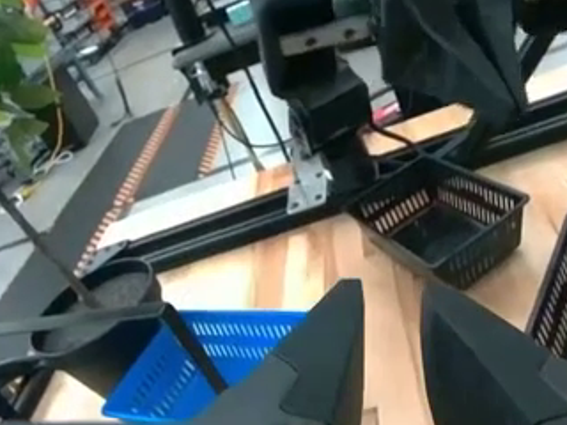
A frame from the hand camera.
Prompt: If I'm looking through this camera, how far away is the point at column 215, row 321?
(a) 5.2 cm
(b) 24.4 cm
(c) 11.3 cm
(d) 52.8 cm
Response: (d) 52.8 cm

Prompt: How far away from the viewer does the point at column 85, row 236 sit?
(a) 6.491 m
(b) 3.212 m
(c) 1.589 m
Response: (b) 3.212 m

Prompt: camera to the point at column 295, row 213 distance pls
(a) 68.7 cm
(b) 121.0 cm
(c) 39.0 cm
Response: (a) 68.7 cm

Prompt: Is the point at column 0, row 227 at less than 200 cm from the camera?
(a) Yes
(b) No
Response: (b) No

